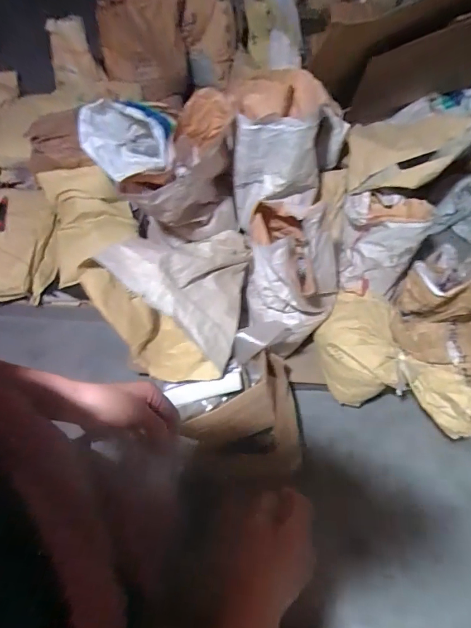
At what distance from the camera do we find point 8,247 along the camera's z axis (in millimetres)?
1624

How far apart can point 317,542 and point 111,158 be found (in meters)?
1.532

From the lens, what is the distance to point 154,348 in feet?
3.826

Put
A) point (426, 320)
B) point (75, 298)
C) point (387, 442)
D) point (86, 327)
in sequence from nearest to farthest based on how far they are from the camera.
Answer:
point (426, 320), point (387, 442), point (75, 298), point (86, 327)

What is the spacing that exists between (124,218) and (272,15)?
1.496 metres

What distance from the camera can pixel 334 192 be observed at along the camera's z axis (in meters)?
1.439

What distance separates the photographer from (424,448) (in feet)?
4.434

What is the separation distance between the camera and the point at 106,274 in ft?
3.360

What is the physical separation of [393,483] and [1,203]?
6.250ft

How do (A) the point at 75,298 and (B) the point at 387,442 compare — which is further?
(A) the point at 75,298

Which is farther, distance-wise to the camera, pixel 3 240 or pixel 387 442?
pixel 3 240

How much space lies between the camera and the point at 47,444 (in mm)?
418

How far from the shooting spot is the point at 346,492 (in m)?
1.359

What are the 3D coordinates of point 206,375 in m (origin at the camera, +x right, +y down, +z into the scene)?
(-0.079, 0.168, 1.058)

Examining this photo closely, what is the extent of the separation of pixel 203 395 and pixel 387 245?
75.9 cm

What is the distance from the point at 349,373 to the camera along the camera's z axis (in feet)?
3.858

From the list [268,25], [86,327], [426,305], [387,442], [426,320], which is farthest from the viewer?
[268,25]

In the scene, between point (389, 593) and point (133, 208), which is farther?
point (133, 208)

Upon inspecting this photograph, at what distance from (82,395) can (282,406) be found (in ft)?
2.807

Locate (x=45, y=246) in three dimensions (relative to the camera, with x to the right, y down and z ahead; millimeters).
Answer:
(-828, -293, 1680)

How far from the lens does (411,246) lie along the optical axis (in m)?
1.257

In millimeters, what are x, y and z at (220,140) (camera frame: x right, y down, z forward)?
(-48, -544, 1211)

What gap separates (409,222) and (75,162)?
1347 mm
